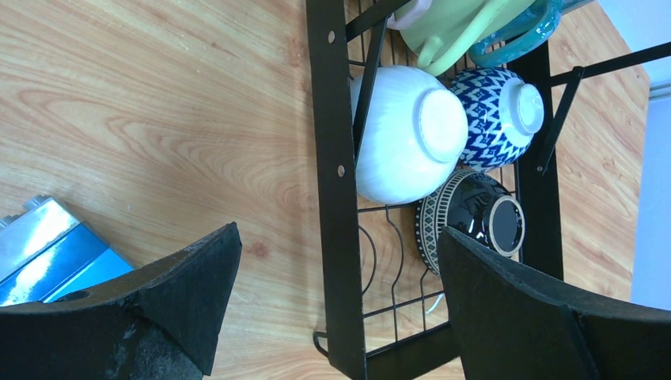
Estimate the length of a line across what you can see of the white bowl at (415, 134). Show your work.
Physical size ≈ 10.2 cm
Edge pixels: (400, 204), (428, 75)
Apparent size = √((428 - 400)² + (204 - 75)²) = 132 px
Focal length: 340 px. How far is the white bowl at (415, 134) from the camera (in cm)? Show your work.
Depth = focal length · physical size / apparent size = 340 · 10.2 / 132 = 26.3 cm
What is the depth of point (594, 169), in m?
0.595
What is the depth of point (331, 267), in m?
0.255
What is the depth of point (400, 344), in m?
0.307
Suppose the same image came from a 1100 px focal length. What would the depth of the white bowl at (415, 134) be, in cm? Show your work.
Depth = focal length · physical size / apparent size = 1100 · 10.2 / 132 = 85.0 cm
